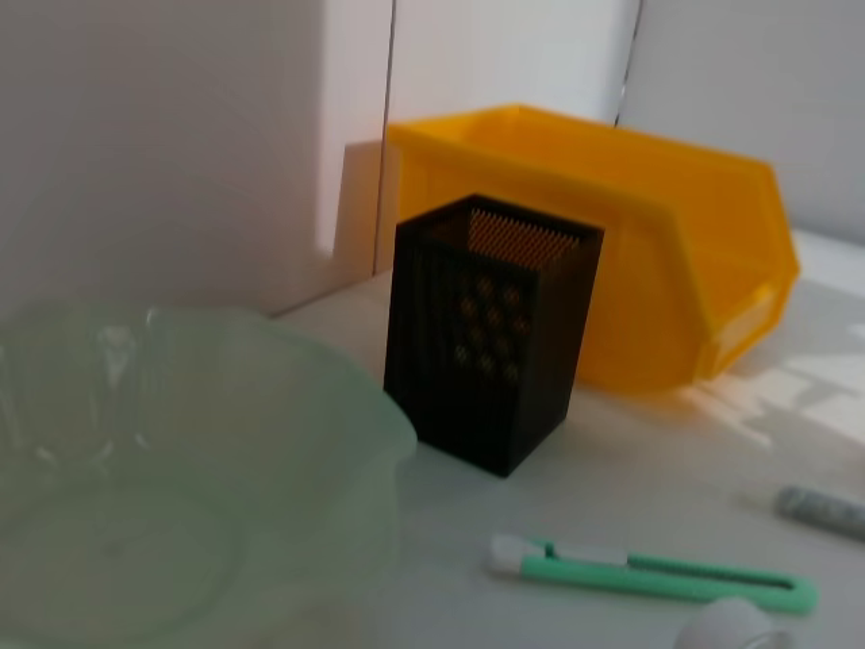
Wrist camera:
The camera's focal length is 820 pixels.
### Depth estimate for the plate @ (162, 500), please.
33.6 cm.

### I'd like to know the width of the pen holder @ (495, 331).
9.7 cm.

### Is it the pen holder @ (495, 331) or the bin @ (650, 269) that's farther from the camera?
The bin.

